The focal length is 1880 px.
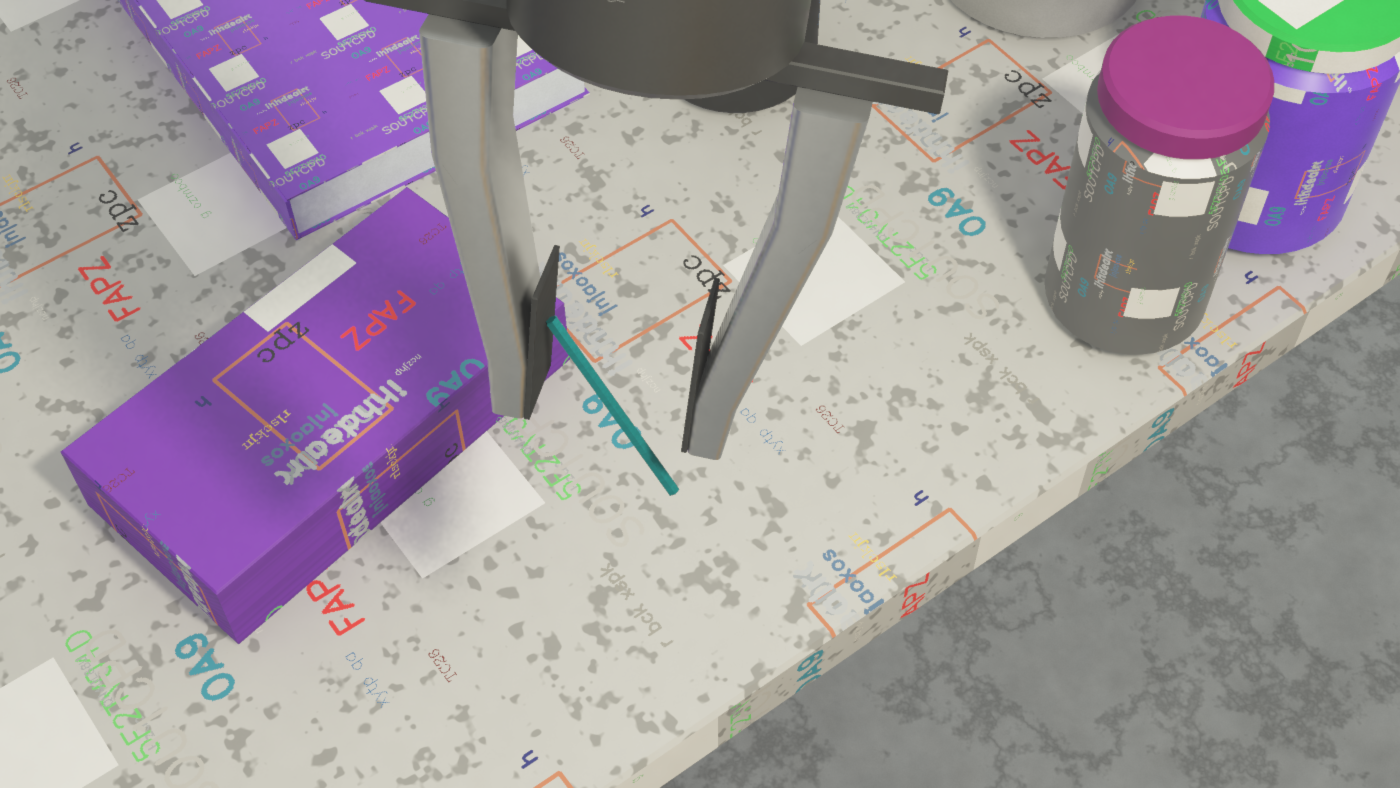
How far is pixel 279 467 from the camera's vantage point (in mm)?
686

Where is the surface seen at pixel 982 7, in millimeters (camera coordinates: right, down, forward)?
(129, -177, 859)

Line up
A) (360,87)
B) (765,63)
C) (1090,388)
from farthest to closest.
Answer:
(360,87)
(1090,388)
(765,63)

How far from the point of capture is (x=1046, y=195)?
2.660 ft

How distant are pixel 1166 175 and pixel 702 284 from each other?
0.204m

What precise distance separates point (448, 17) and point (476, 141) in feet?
0.094

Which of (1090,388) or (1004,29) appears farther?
(1004,29)

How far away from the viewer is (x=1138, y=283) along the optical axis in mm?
718

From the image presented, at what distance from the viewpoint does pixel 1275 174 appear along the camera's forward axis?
0.744m

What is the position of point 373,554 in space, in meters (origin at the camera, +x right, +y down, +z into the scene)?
(-0.124, 0.061, 0.709)

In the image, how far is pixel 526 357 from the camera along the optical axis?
473mm

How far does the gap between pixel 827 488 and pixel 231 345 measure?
23.5 centimetres

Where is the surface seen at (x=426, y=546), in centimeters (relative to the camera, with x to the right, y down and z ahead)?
(-10.4, 5.8, 71.1)

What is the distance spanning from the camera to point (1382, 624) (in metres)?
1.638

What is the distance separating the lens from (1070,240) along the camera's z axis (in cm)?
73.0

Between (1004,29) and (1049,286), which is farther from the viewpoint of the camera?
(1004,29)

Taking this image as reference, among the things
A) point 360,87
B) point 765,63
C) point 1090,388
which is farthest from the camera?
point 360,87

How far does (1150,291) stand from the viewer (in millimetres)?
721

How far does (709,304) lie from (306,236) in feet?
1.243

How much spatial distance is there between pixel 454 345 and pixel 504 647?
11.8cm

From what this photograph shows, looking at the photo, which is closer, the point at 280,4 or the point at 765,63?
the point at 765,63

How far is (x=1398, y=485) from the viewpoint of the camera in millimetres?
1720

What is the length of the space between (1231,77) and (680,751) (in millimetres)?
311
